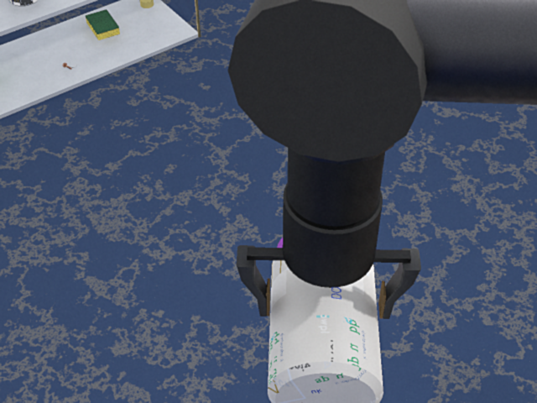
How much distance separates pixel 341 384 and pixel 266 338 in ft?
3.748

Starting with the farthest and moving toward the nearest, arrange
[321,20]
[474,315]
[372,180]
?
[474,315], [372,180], [321,20]

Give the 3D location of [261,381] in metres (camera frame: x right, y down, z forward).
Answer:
(-0.015, 0.367, 1.664)

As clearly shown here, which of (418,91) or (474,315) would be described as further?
(474,315)

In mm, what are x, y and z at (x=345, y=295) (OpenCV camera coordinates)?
(60, 74, 639)

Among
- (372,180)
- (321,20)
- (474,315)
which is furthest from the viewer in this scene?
(474,315)

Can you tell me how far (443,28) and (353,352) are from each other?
279 mm

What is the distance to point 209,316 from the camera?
1777mm

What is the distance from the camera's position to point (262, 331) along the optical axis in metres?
1.750

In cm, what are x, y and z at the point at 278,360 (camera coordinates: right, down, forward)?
(0.8, 12.0, 61.6)

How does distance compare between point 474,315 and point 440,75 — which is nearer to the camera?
point 440,75

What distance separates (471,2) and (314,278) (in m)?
0.243

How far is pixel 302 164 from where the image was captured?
20.27 inches

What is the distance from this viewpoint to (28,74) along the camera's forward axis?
2.367 metres

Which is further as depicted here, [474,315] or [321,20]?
[474,315]

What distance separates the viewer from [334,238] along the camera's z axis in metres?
0.547

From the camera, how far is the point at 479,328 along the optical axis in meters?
1.747

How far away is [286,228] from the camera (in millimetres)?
573

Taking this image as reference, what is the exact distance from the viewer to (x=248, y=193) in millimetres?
2037

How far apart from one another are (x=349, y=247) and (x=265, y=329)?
122.3 cm

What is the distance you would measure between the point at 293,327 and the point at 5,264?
1.412m

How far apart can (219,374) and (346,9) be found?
4.486 ft

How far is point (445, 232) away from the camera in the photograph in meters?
1.937
